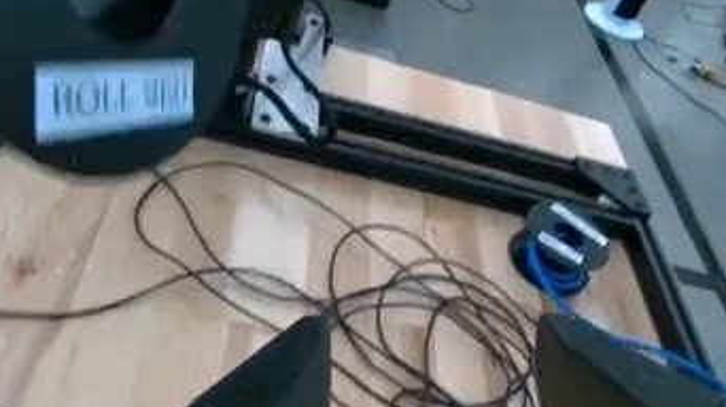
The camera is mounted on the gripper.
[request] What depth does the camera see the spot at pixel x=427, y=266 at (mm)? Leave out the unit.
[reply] 490
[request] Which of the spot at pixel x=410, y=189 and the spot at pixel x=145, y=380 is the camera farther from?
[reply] spot at pixel x=410, y=189
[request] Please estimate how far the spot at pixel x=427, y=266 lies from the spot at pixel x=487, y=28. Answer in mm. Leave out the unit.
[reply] 2460
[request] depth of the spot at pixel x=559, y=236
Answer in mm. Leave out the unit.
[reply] 515
